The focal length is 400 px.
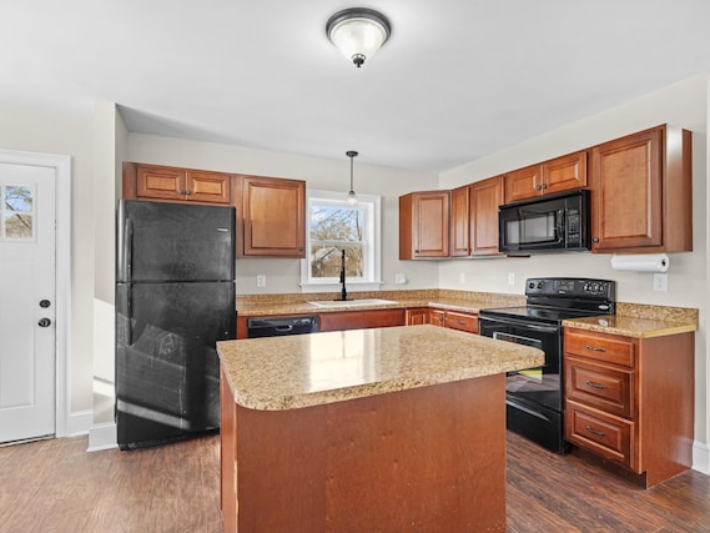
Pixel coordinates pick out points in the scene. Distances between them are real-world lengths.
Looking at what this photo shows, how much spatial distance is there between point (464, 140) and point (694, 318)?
2194mm

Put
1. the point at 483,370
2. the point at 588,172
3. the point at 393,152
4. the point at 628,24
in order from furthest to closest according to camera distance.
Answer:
the point at 393,152
the point at 588,172
the point at 628,24
the point at 483,370

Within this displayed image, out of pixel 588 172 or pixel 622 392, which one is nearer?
pixel 622 392

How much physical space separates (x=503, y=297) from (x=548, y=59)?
221 centimetres

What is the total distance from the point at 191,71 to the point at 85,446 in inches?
105

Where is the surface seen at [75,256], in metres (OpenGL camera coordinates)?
(-2.13, 0.08, -3.11)

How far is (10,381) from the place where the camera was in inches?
117

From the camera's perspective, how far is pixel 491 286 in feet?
13.1

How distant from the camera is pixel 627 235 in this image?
2.47 metres

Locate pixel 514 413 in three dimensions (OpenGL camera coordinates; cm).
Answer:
(121, -111, -299)

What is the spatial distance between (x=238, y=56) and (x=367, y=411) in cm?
200

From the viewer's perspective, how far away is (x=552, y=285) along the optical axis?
10.7 ft

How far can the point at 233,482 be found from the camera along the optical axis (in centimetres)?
130

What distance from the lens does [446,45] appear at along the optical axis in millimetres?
2083

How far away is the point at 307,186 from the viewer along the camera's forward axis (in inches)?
162

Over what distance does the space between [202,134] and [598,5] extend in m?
2.95

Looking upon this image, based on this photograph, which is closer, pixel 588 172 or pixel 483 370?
pixel 483 370

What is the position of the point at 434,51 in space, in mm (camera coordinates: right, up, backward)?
(433, 1160, -2147)

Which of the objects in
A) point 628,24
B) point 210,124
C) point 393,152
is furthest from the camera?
point 393,152

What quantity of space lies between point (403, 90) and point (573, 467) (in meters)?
2.64

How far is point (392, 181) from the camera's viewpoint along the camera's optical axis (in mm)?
4556

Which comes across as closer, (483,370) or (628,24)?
(483,370)

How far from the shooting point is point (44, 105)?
294 centimetres
